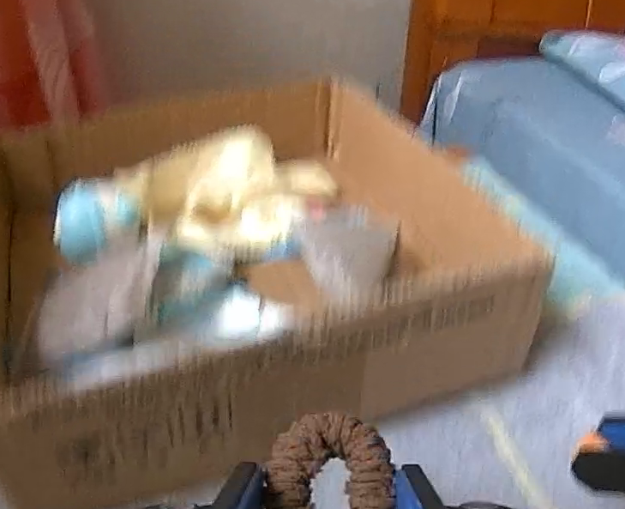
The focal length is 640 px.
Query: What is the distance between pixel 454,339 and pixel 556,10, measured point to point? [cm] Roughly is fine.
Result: About 108 centimeters, straight-line.
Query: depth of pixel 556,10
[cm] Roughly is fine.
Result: 112 centimeters from the camera.
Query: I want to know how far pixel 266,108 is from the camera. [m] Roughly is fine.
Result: Somewhere near 0.45 meters.
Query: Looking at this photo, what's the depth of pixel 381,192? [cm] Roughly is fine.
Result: Roughly 42 centimeters.
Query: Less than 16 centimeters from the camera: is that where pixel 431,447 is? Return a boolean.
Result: false
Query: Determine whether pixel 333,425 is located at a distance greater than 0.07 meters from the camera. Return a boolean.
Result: true
